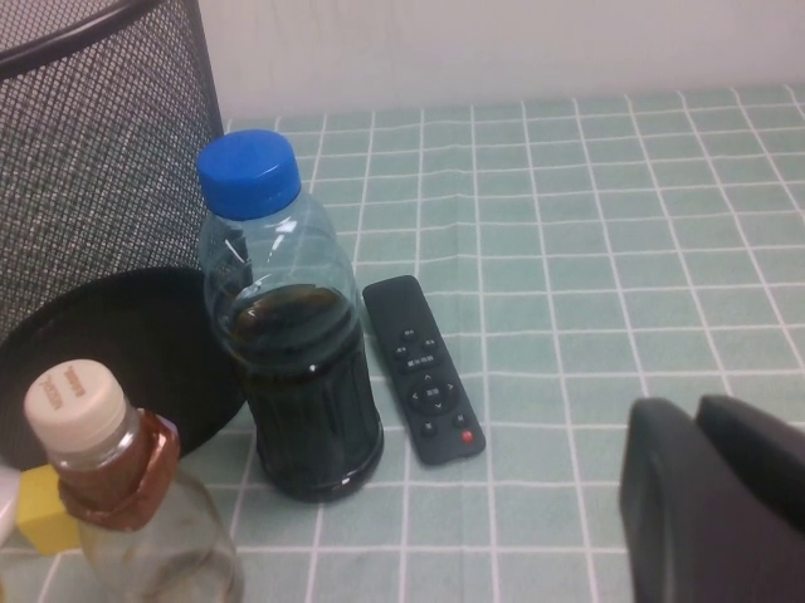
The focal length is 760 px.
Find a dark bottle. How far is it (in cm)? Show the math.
Pixel: (281, 294)
Edges: (219, 336), (357, 291)
Apparent size = sqrt((357 - 219)^2 + (336 - 291)^2) = 145 px
True size ≈ 7.0 cm
Distance from the camera = focal length * true size / apparent size = 760 * 7.0 / 145 = 36.7 cm
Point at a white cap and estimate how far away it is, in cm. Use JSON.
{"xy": [77, 401], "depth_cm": 29.3}
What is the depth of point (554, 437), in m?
0.462
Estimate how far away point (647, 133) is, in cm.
69.1
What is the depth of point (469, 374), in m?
0.502
